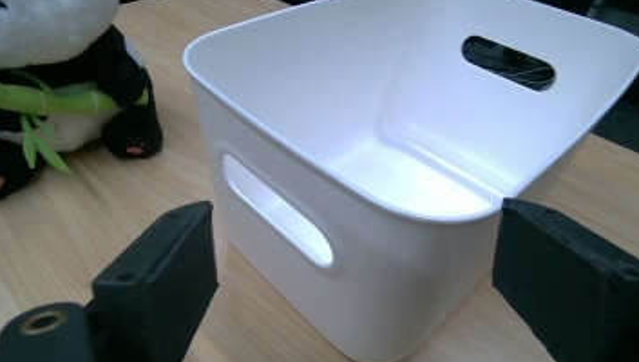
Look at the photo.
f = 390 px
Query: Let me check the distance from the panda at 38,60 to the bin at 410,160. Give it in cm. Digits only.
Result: 30.9
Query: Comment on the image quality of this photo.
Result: The photo is a little soft and grainy, but the main objects are easy to make out.
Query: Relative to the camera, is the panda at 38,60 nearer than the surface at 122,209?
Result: yep
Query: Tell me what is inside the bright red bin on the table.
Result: The bin is white, and it looks empty.
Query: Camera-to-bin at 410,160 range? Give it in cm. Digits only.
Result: 38.8
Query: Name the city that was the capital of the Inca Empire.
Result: Cusco
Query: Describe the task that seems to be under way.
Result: The gripper seems to be lined up with an open container, perhaps to grasp it or place something in it.
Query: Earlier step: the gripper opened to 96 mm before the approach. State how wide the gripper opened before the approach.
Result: The gripper opened to 96 mm before the approach.
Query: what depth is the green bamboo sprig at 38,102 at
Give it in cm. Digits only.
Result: 28.0
